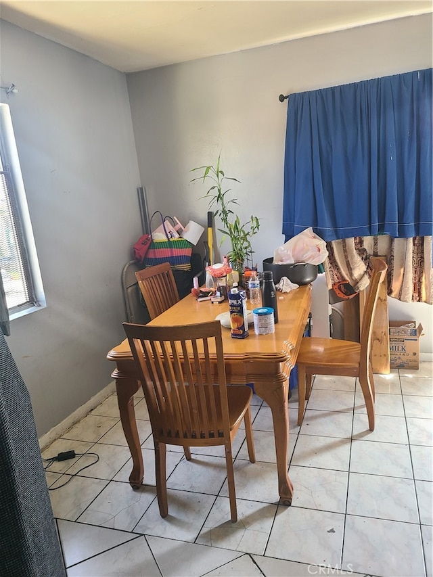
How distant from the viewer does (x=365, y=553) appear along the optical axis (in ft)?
5.16

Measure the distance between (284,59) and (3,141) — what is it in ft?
6.59

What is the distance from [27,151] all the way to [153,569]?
2243 millimetres

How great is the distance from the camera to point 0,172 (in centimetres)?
230

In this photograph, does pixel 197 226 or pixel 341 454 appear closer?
pixel 341 454

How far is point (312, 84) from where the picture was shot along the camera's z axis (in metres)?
2.92

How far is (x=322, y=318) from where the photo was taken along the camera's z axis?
10.1 ft

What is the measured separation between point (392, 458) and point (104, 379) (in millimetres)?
2023

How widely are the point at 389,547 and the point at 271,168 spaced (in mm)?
2517

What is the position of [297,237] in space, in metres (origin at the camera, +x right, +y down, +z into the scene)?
(0.58, -0.37, 2.91)

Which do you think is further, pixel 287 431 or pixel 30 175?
pixel 30 175

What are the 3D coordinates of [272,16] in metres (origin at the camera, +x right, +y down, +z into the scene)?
(0.34, -1.68, 2.50)

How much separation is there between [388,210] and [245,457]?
187cm

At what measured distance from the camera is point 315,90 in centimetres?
287

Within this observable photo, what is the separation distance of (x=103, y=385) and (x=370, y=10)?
311cm

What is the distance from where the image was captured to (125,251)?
333cm

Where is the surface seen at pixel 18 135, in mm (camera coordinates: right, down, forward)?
(-1140, -881, 2338)

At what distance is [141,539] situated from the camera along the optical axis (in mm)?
1741

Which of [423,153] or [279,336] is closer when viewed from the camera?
[279,336]

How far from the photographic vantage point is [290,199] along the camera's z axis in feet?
10.1

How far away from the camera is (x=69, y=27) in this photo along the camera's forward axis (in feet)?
7.92

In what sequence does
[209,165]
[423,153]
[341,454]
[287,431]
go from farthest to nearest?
[209,165] → [423,153] → [341,454] → [287,431]

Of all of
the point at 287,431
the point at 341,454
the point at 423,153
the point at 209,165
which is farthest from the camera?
the point at 209,165
